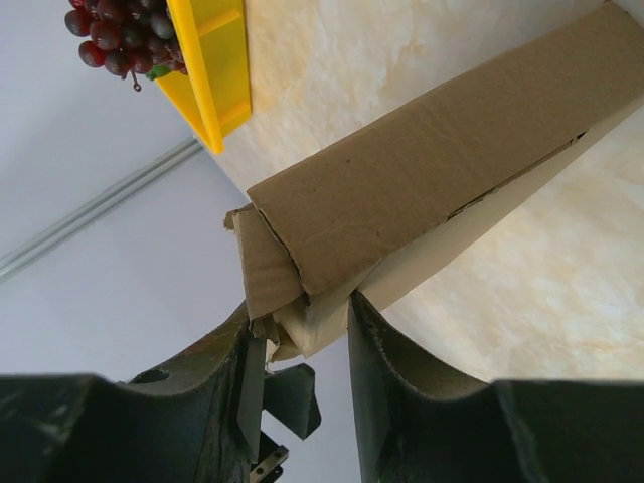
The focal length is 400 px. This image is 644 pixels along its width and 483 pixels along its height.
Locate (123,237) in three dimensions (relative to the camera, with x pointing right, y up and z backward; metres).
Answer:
(-0.432, 0.015, -0.853)

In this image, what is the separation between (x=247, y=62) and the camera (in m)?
0.376

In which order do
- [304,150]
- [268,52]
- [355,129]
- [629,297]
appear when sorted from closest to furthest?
1. [629,297]
2. [355,129]
3. [268,52]
4. [304,150]

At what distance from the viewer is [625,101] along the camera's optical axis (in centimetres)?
11.2

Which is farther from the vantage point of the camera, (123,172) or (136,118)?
(123,172)

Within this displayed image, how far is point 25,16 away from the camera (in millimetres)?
486

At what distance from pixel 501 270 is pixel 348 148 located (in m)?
0.189

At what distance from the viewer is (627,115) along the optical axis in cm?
12.8

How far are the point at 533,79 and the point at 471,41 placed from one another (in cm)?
6.8

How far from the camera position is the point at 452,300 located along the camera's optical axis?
13.58 inches

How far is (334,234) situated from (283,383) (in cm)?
25.5

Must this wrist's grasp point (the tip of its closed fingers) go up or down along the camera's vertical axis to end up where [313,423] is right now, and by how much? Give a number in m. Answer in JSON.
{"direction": "down", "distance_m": 0.130}

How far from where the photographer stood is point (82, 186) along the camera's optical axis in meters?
0.786

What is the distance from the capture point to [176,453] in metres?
0.047

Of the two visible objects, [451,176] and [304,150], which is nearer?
[451,176]

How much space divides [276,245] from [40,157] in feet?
2.445

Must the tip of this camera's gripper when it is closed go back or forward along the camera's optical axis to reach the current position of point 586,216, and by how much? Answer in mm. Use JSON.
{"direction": "forward", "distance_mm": 29}

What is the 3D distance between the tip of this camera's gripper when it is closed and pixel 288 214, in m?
0.055

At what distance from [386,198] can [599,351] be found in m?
0.208

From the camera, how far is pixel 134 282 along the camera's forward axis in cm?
82.7

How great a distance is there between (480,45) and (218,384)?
0.558ft

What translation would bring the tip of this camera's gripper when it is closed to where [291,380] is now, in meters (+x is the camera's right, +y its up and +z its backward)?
(-0.021, -0.089, -0.167)

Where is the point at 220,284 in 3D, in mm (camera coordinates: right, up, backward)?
(-215, -84, -839)

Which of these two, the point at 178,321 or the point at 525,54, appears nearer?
the point at 525,54

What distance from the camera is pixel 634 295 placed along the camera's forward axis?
184mm

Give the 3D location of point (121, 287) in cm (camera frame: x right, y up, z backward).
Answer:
(-42.1, -8.9, -82.3)

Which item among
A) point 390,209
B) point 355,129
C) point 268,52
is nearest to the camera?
point 390,209
